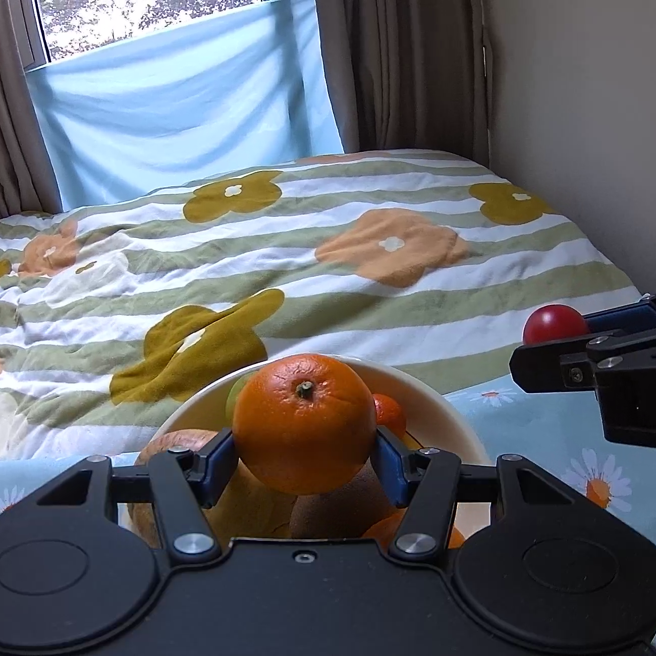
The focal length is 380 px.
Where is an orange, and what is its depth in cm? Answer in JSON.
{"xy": [304, 418], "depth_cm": 12.2}
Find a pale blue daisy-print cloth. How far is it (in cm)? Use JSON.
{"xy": [589, 466], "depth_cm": 19.0}
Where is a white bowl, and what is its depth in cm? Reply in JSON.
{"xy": [432, 420], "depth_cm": 20.7}
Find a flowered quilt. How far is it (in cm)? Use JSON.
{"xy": [62, 335], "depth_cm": 66.1}
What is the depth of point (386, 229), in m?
0.727
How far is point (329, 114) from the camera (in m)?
1.216
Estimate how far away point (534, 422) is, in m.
0.222
